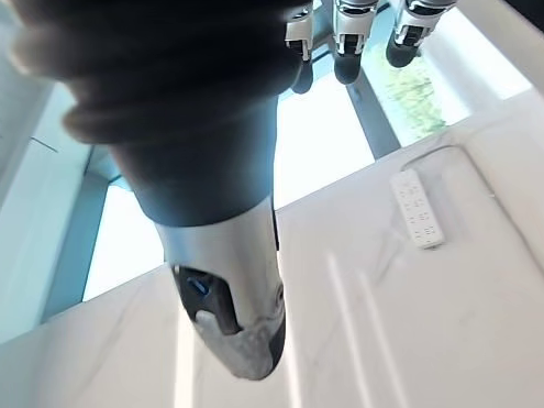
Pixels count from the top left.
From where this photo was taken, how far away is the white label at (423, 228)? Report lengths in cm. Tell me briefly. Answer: The white label at (423, 228) sits 83.1cm from the camera.
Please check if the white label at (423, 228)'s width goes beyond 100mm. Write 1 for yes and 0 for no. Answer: 0
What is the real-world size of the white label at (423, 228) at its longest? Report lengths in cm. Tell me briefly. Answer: The estimated length of the white label at (423, 228) is 21.7cm.
